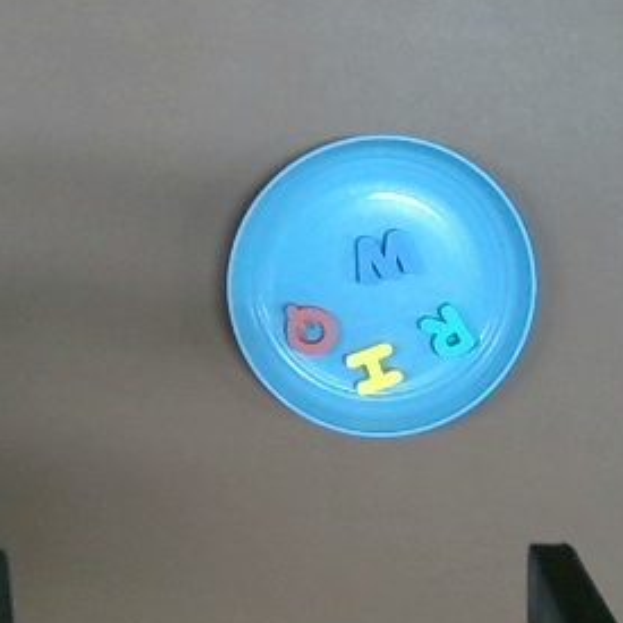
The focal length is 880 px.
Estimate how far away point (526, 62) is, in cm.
56.1
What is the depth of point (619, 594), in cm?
61.6
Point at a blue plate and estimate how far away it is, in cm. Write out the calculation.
Pixel: (381, 263)
Opposite edges: (227, 286), (535, 286)
Size in pixels = 535 - 227 = 308 px
Actual size ≈ 19.7 cm
Depth = focal length · actual size / size in pixels = 880 · 19.7 / 308 = 56.3 cm
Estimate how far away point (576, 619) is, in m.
0.121
